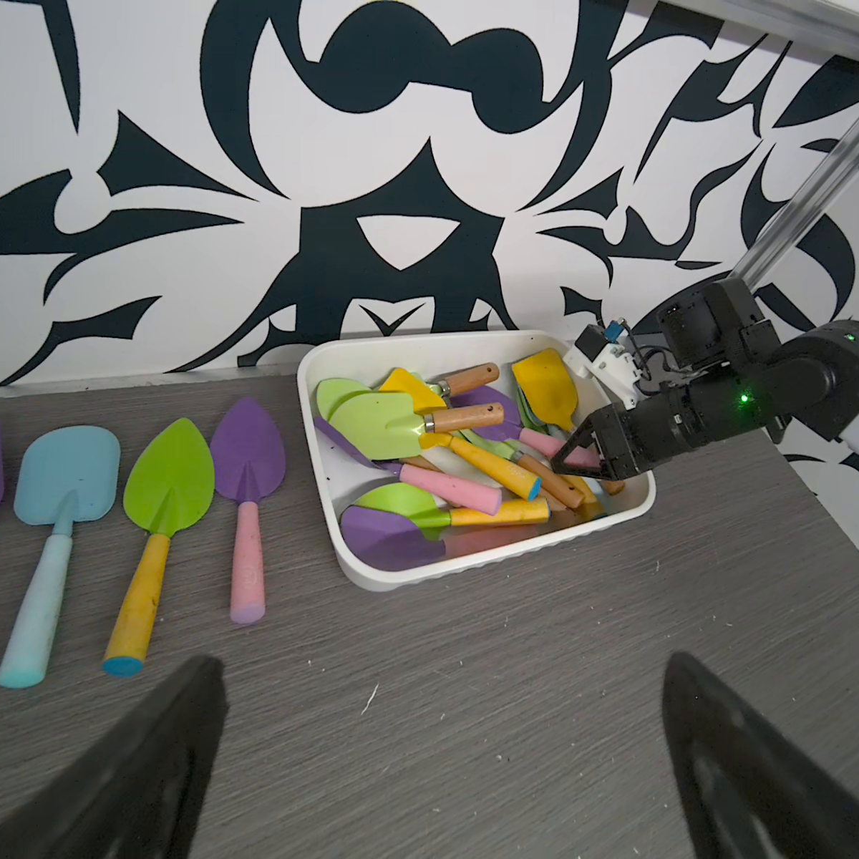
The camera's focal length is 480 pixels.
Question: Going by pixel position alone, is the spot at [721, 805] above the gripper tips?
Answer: No

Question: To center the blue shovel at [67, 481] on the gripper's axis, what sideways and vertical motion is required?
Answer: Left: 31.0 centimetres; down: 14.4 centimetres

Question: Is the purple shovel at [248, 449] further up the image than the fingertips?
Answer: Yes

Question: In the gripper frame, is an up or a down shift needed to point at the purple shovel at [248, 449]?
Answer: Down

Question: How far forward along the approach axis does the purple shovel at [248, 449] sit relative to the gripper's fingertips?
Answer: 35.2 centimetres

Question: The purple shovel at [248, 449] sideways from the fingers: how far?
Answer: Left: 18.3 centimetres

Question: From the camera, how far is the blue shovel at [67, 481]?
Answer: 40.7 centimetres

